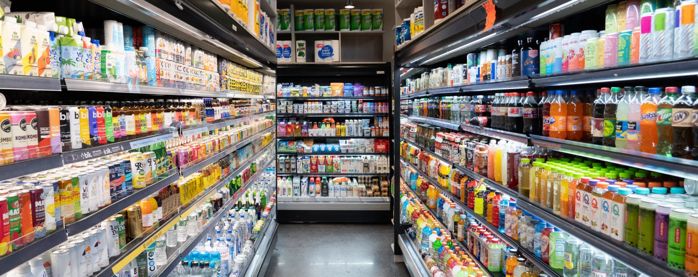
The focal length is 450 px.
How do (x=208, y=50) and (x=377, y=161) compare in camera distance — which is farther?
(x=377, y=161)

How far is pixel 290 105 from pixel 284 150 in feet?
2.39

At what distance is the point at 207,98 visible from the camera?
11.2 ft

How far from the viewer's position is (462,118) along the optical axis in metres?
3.47

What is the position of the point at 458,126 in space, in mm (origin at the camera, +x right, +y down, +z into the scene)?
(825, -93, 3391)

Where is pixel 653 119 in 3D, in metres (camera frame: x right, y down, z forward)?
(1.05, -0.06, 1.56)

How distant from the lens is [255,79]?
4977mm

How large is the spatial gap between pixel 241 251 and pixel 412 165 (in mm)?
2100

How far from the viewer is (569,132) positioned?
82.6 inches

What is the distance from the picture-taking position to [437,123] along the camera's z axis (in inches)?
154

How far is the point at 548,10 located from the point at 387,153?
5.17 meters

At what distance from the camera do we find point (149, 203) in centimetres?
233

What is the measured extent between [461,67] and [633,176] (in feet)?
5.55

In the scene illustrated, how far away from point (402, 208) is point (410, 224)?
285mm

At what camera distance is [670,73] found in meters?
1.43

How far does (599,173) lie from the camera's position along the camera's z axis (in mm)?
1992

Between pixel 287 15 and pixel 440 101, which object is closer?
pixel 440 101

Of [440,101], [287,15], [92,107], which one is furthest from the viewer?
[287,15]

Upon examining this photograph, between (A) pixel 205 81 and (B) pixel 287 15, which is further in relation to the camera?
(B) pixel 287 15

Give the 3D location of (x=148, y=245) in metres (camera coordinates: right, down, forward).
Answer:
(-0.99, 0.53, 2.23)

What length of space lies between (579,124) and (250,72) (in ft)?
11.5

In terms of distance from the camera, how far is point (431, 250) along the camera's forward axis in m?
4.29

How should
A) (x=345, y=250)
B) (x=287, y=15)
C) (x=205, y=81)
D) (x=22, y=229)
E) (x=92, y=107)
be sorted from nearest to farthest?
(x=22, y=229)
(x=92, y=107)
(x=205, y=81)
(x=345, y=250)
(x=287, y=15)
